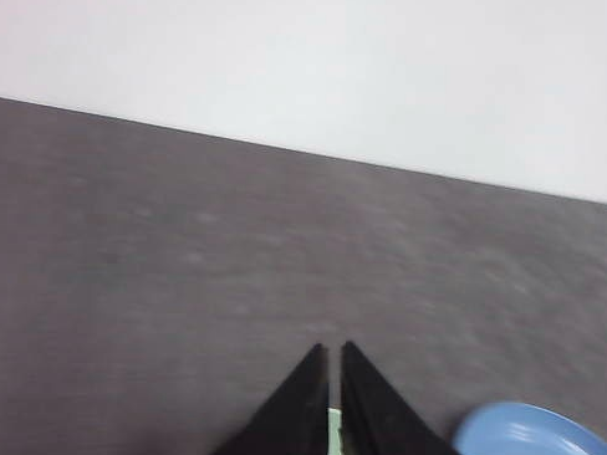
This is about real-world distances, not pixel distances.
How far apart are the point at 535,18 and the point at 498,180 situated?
27.5 centimetres

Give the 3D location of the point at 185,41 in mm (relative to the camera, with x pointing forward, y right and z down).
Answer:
(702, -143, -228)

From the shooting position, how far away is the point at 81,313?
474mm

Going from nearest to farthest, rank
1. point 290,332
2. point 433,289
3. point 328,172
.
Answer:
point 290,332 < point 433,289 < point 328,172

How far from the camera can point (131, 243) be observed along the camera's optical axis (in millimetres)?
563

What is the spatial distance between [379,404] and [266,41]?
2.258 ft

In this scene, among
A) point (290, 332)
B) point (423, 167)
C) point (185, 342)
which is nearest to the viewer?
point (185, 342)

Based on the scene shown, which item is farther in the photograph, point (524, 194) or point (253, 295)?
point (524, 194)

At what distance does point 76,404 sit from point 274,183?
39.9 cm

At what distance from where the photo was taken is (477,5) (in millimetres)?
754

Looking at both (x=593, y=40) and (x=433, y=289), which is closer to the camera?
(x=433, y=289)

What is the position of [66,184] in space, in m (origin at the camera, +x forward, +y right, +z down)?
(0.606, -0.246, -0.045)

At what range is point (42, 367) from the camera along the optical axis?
423 millimetres

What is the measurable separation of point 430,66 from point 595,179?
42.9 centimetres

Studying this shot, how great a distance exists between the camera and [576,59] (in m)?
0.840

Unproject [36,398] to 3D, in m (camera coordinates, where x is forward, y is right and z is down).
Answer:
(0.403, -0.183, 0.118)

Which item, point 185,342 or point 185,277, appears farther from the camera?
point 185,277

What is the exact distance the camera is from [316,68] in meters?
0.762

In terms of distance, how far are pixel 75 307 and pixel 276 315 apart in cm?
17.5

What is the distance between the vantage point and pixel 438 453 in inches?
3.06

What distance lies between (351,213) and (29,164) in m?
0.377

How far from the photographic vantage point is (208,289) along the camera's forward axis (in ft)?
1.784

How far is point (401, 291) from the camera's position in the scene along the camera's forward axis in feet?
2.089
